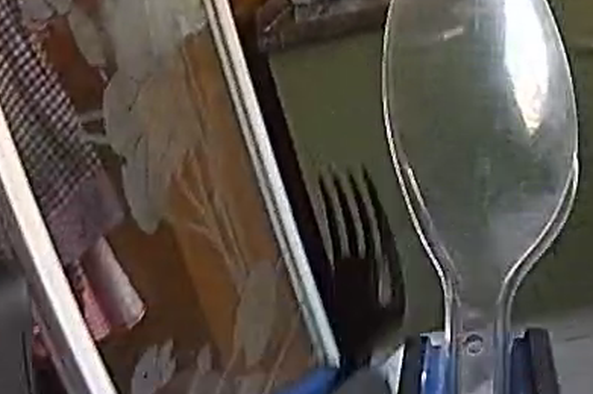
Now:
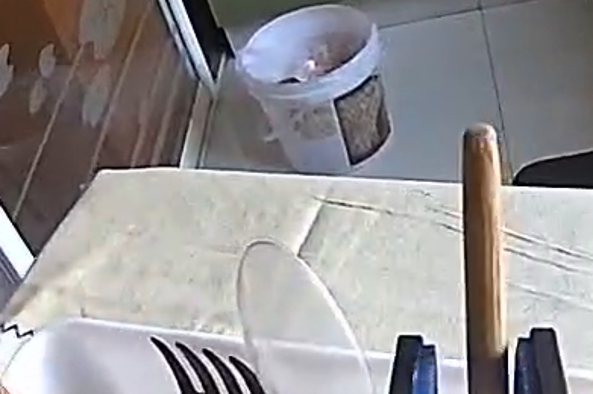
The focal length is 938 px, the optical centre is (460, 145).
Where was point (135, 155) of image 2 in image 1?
out of view
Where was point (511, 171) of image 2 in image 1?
out of view
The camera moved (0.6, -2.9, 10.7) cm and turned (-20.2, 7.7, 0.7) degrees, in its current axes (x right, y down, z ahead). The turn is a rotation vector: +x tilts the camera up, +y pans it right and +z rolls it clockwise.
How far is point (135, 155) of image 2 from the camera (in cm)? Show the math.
Match in image 1: out of view, so can't triangulate
Depth by eye ≈ 138.9 cm
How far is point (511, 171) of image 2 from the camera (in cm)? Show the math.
Match in image 1: out of view, so can't triangulate
Depth by eye ≈ 152.1 cm
